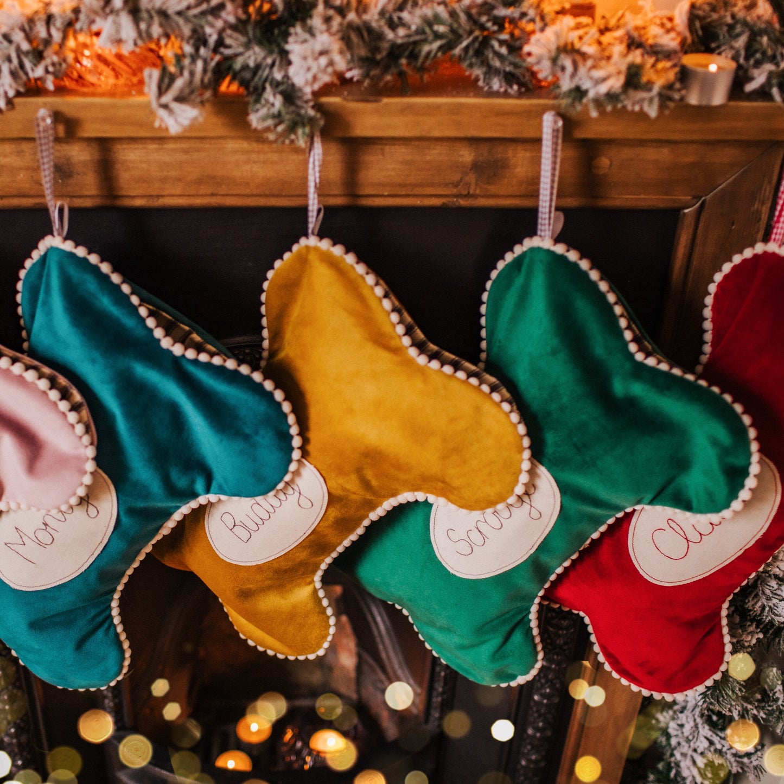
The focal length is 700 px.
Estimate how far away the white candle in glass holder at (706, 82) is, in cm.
63.4
